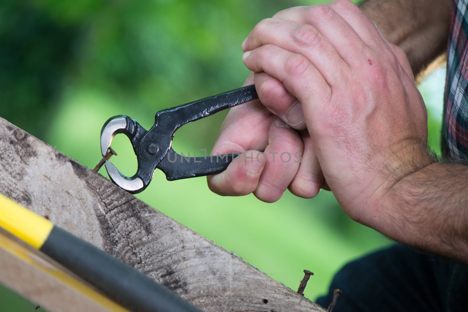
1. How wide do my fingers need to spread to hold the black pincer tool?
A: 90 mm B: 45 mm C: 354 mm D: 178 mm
B
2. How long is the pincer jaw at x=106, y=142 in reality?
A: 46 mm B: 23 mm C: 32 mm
A
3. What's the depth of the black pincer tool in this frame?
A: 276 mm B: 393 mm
B
